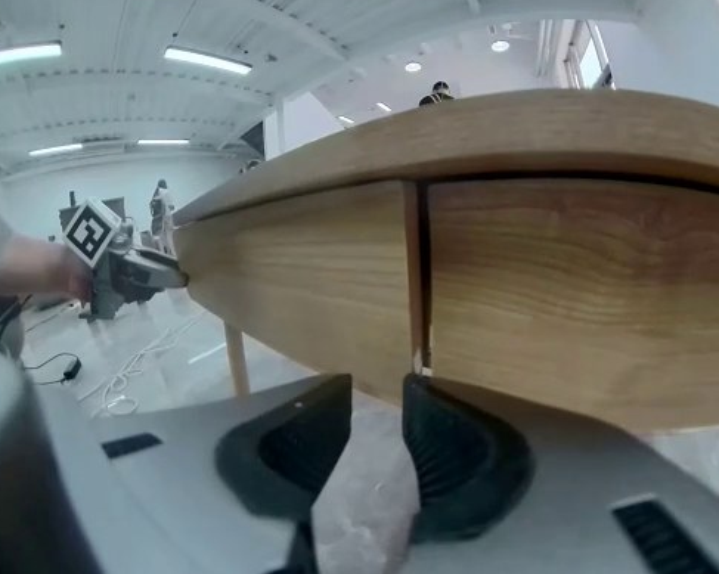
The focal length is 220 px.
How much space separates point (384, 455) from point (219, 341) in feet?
2.524

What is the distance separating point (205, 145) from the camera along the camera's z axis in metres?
4.545

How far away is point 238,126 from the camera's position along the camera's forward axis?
4019 millimetres

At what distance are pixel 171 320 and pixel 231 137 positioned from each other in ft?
17.818

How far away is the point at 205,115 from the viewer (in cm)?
342.0

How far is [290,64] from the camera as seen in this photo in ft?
7.925

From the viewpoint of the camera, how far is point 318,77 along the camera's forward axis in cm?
259.5

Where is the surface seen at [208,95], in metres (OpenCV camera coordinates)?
(-2.738, -3.259, 2.675)

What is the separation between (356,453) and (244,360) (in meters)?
0.293

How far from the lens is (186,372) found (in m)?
0.633

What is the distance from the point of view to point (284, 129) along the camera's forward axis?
3454 mm

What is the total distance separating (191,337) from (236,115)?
17.324ft

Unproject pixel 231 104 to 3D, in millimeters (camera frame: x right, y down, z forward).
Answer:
(-2649, -3547, 3258)

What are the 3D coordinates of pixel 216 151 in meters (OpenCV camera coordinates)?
(-3.978, -3.575, 4.860)

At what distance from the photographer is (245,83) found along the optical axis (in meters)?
2.717

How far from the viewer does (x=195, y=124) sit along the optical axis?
361.3 centimetres
